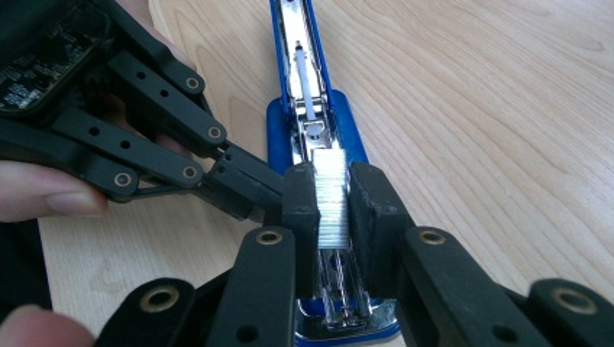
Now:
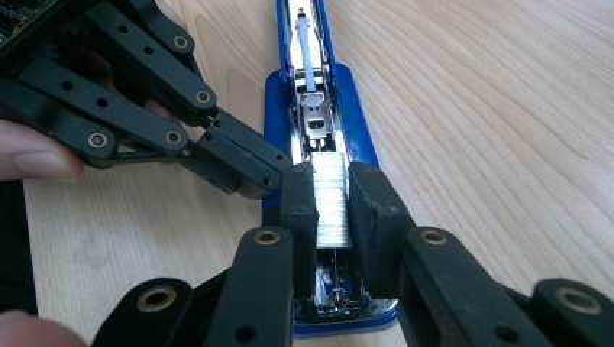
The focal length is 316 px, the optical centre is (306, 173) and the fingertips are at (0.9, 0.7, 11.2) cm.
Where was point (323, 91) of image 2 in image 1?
[323, 120]
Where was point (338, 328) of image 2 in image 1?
[346, 342]
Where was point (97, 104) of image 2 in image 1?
[121, 146]
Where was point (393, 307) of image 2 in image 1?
[396, 318]
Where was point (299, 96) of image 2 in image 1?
[300, 125]
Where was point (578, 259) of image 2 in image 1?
[563, 267]
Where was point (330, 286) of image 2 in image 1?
[339, 304]
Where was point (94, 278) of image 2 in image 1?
[112, 304]
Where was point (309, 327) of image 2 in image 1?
[320, 342]
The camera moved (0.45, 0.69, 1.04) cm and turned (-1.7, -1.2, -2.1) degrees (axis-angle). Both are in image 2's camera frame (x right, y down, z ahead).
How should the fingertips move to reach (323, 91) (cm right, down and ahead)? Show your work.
Match in image 1: (323, 120)
Lens distortion: small
With the camera's turn undone = (323, 120) rotated by (1.7, 1.2, 2.1) degrees = (332, 111)
Disparity in y = 111 - 91 = 20 px
Pixels from centre = 111 - 173 = -62 px
Depth = (focal length · move down - pixels from centre · move ahead) / disparity = (316 · 0.69 - (-62) · 1.04) / 20 = (218.04 - (-64.48)) / 20 = 282.52 / 20 = 14.1 cm
Right of the camera = (x - centre x) · depth / focal length = (323 - 306) · 14.1 / 316 = 0.8 cm
Down from the camera = (y - centre y) · depth / focal length = (91 - 173) · 14.1 / 316 = -3.7 cm
Offset = (right, down, depth) - fingertips = (0.8, -3.7, 14.1) - (0.9, 0.7, 11.2) = (-0.1, -4.4, 2.9) cm
Between the fingers? no
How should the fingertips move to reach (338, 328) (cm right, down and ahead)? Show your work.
Match in image 1: (346, 342)
Lens distortion: small
With the camera's turn undone = (346, 342) rotated by (1.7, 1.2, 2.1) degrees = (346, 332)
Disparity in x = 346 - 338 = 8 px, too small to triangulate
Estimated depth ≈ 12.0 cm
Right of the camera = (x - centre x) · depth / focal length = (338 - 306) · 12.0 / 316 = 1.2 cm
Down from the camera = (y - centre y) · depth / focal length = (328 - 173) · 12.0 / 316 = 5.9 cm
Offset = (right, down, depth) - fingertips = (1.2, 5.9, 12.0) - (0.9, 0.7, 11.2) = (0.3, 5.2, 0.8) cm
Between the fingers? no
